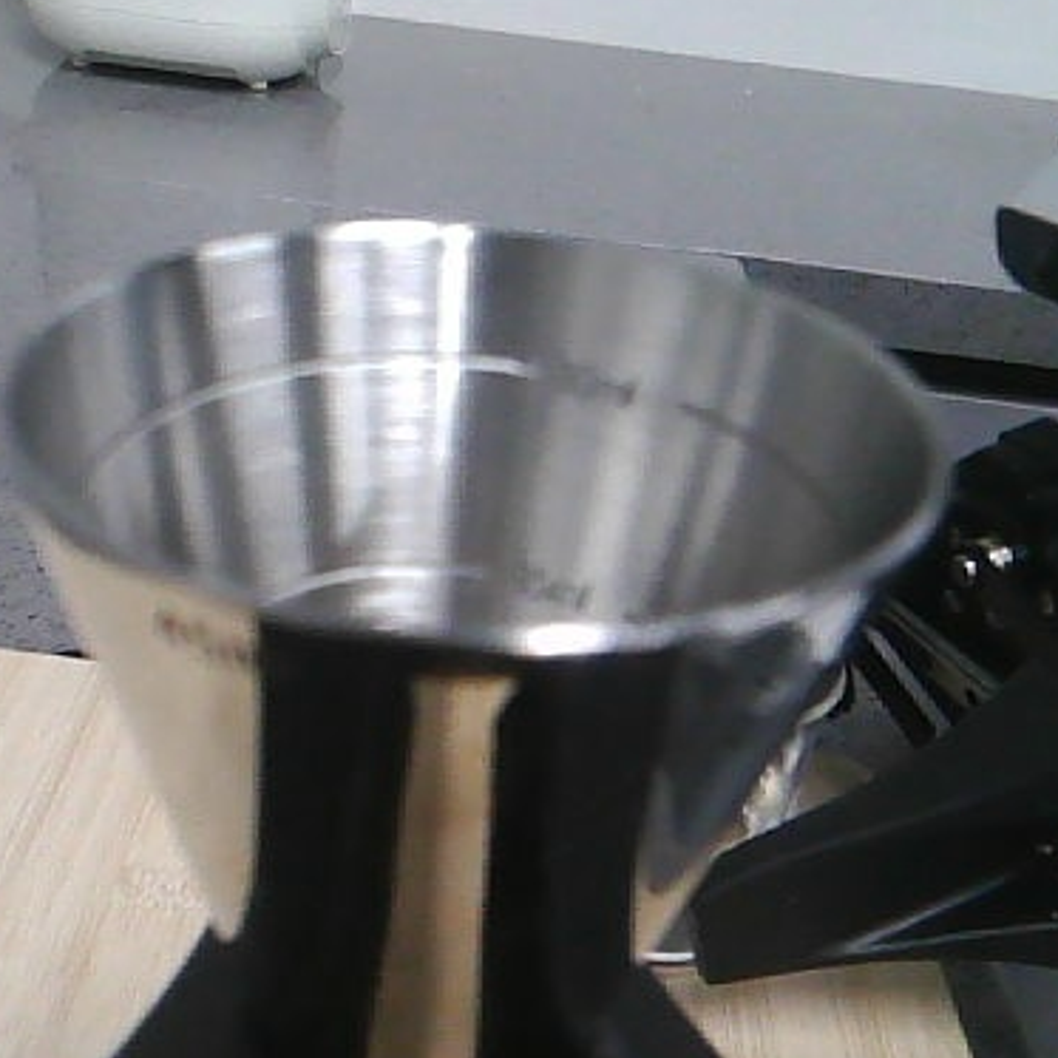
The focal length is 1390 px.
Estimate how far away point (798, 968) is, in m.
0.24
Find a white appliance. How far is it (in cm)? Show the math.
Location: (253, 18)
Endpoints: (35, 21), (347, 21)
Size in pixels = 347 − 35 = 312 px
True size ≈ 20.6 cm
Distance = focal length × true size / size in pixels = 1390 × 20.6 / 312 = 91.8 cm
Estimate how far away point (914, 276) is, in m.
0.74
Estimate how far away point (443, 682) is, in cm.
5.4
